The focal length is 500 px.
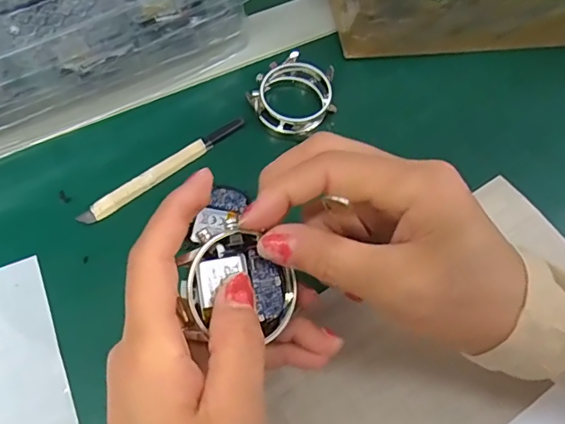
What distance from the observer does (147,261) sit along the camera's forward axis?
0.553ft

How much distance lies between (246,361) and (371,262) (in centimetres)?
5.5

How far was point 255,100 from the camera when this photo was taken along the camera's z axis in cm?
31.4

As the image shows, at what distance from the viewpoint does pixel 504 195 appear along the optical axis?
12.08 inches

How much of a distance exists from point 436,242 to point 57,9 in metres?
0.268

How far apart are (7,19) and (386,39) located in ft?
0.780

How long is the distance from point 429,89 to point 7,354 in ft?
0.996

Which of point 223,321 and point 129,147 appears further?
point 129,147

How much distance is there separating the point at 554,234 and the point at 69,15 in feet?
1.033

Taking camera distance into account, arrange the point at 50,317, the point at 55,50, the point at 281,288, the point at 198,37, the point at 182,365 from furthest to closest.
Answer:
the point at 198,37
the point at 55,50
the point at 50,317
the point at 281,288
the point at 182,365

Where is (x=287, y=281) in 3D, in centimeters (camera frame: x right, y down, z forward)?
(0.2, 2.8, 20.1)

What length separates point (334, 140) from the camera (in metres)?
0.206

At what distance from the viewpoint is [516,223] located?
302mm

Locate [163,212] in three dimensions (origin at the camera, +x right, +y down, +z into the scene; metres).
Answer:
(-0.042, 0.000, 0.176)

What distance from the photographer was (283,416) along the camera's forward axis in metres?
0.250

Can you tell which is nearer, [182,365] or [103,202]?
[182,365]

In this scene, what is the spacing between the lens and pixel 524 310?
18.1 cm

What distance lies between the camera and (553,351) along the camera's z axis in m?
0.186

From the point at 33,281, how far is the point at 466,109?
0.976 ft

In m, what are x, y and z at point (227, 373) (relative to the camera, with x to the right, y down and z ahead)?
(-0.018, 0.054, 0.167)

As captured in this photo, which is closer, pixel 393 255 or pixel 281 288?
pixel 393 255

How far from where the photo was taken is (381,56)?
0.345 metres

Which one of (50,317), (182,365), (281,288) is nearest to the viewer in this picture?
(182,365)
